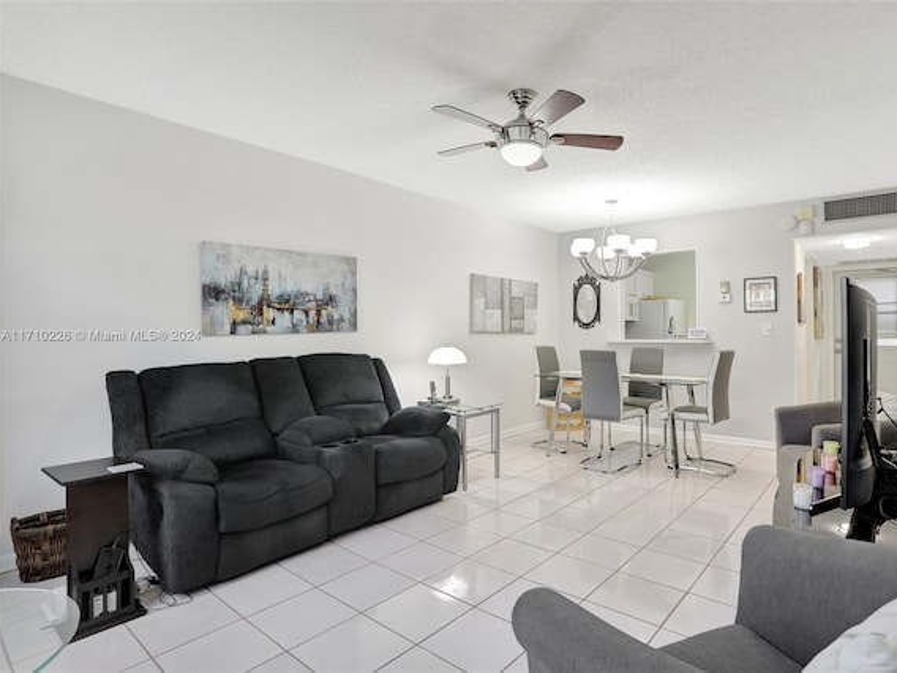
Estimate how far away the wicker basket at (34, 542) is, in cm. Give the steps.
Endpoints: (37, 513), (37, 582)
Actual size ≈ 34.6 cm
Size in pixels = 582 - 513 = 69 px
Focal length ≈ 520 px
Depth = focal length * actual size / size in pixels = 520 * 34.6 / 69 = 260.8 cm
